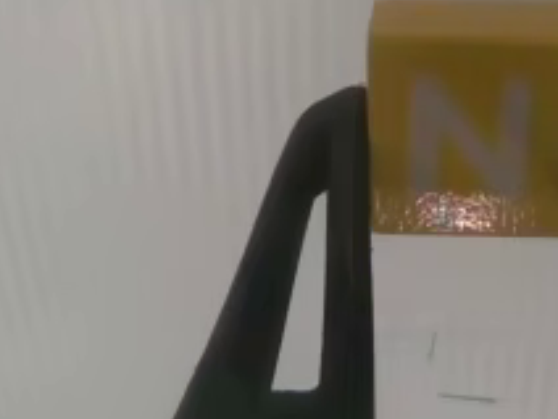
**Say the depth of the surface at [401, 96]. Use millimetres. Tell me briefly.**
Depth: 108 mm.

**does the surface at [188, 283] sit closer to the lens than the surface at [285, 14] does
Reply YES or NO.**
NO

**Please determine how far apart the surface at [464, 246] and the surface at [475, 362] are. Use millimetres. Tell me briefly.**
Somewhere around 33 mm.

